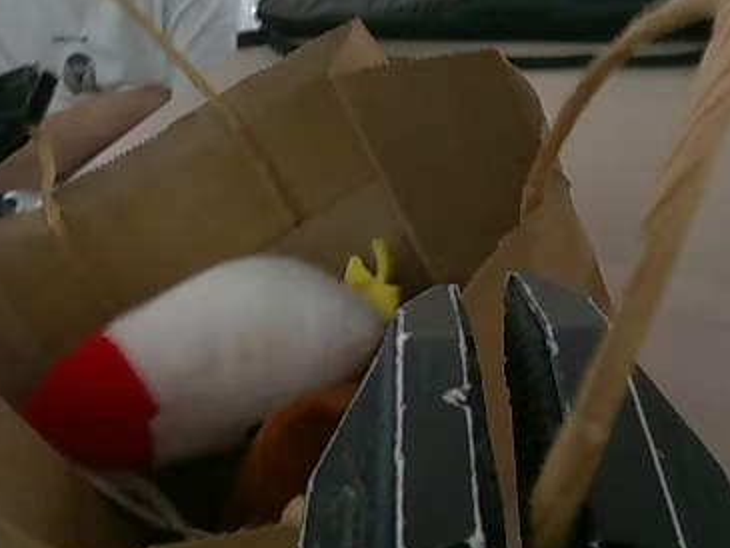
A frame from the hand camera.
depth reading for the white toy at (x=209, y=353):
28.8 cm
